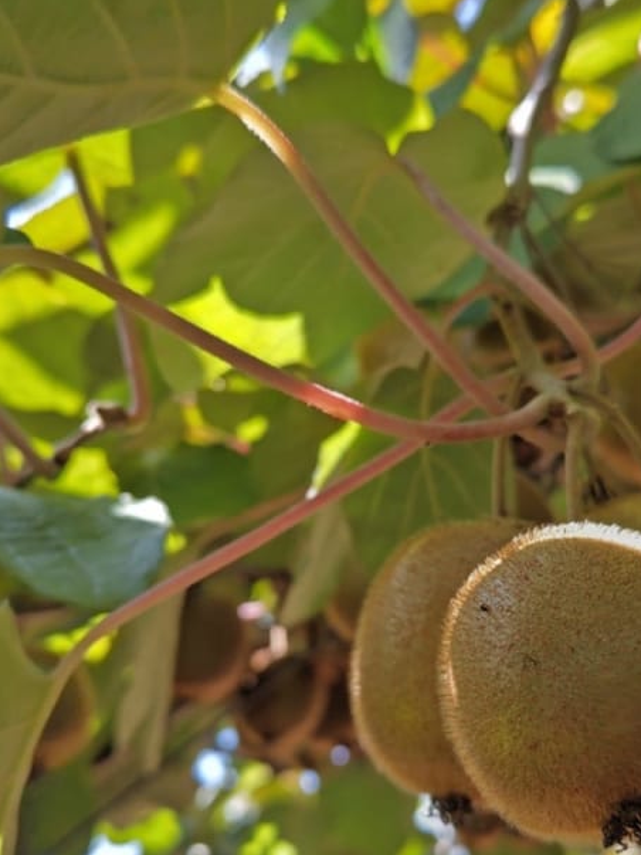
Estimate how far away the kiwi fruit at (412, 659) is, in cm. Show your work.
Edges: (458, 520), (410, 794)
Real size ≈ 5.4 cm
Size in pixels = √((458 − 410)² + (794 − 520)²) = 278 px
Focal length ≈ 1040 px
Distance = focal length × real size ÷ size in pixels = 1040 × 5.4 ÷ 278 = 20.2 cm
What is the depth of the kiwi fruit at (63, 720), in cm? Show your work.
Edges: (85, 670), (38, 771)
Real size ≈ 3.1 cm
Size in pixels = √((85 − 38)² + (771 − 670)²) = 111 px
Distance = focal length × real size ÷ size in pixels = 1040 × 3.1 ÷ 111 = 29.0 cm
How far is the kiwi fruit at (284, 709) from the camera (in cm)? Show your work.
Edges: (286, 656), (285, 764)
Real size ≈ 4.0 cm
Size in pixels = √((286 − 285)² + (764 − 656)²) = 108 px
Distance = focal length × real size ÷ size in pixels = 1040 × 4.0 ÷ 108 = 38.5 cm
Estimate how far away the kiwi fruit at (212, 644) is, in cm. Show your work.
Edges: (213, 589), (200, 703)
Real size ≈ 4.0 cm
Size in pixels = √((213 − 200)² + (703 − 589)²) = 115 px
Distance = focal length × real size ÷ size in pixels = 1040 × 4.0 ÷ 115 = 36.2 cm
